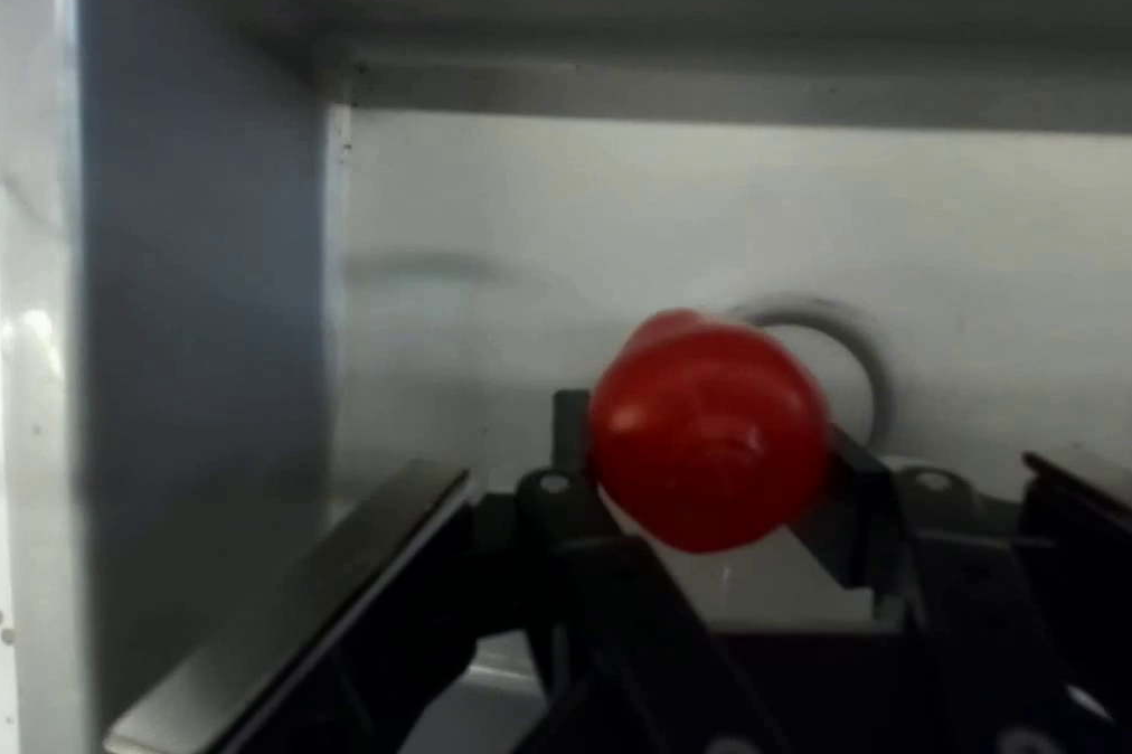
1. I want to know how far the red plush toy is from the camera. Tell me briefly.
5.1 in, roughly.
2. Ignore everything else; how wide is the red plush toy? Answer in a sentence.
My estimate is 1.6 in.
